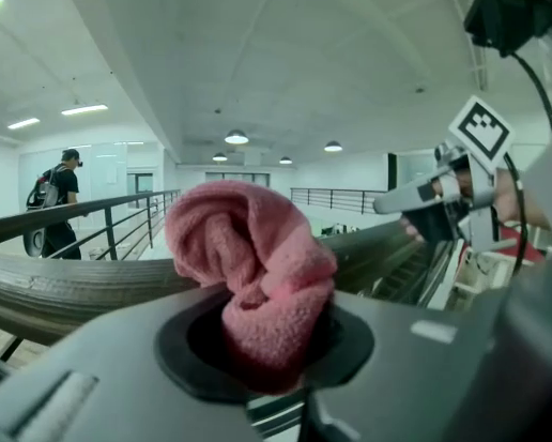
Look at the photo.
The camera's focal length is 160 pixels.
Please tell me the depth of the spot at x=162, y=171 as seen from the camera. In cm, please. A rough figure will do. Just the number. 339
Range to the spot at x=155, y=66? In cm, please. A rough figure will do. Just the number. 107
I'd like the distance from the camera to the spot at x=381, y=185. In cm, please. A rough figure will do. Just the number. 473
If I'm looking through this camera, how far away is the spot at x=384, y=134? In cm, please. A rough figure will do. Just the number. 397
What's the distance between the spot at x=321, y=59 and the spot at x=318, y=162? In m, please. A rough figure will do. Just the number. 4.85
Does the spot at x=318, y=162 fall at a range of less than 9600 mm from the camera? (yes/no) Yes.
